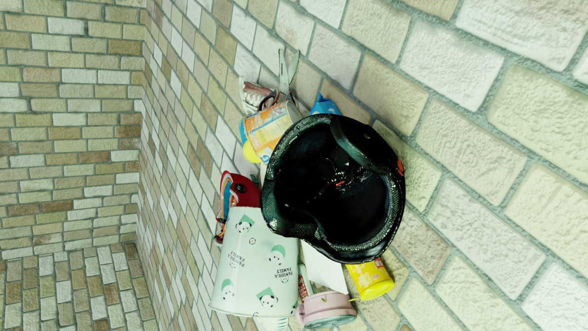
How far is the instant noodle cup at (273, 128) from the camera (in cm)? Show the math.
Edge pixels: (248, 141), (301, 116)
Physical span ≈ 14.3 cm
Span in the image = sqrt((301 - 248)^2 + (141 - 116)^2) = 59 px
Focal length ≈ 420 px
Distance = focal length * physical span / span in the image = 420 * 14.3 / 59 = 101.8 cm
